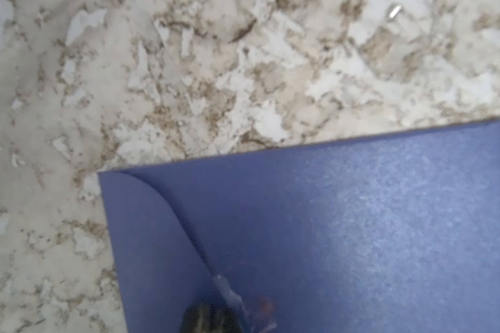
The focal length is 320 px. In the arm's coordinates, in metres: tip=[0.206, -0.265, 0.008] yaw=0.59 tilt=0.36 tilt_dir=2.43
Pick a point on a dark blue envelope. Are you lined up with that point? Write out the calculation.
Dark blue envelope: at (337, 242)
Going straight down, the gripper lands at: (206, 318)
Error right in the image: about 0.035 m
Error up in the image: about 0.026 m
Image right, in the arm's axes = (cos(yaw), sin(yaw)) = (cos(0.59), sin(0.59)) = (0.831, 0.556)
Image up, in the arm's axes = (-sin(yaw), cos(yaw)) = (-0.556, 0.831)
Move = error right * image right + error up * image up = 0.035 * (0.831, 0.556) + 0.026 * (-0.556, 0.831) = (0.015, 0.041) m
Goal = tip + move = (0.206, -0.265) + (0.015, 0.041) = (0.221, -0.224) m
Length of the move = sqrt(0.015^2 + 0.041^2) = 0.044 m
Lined up (within 0.02 m)? 0.044 >= 0.02, so no
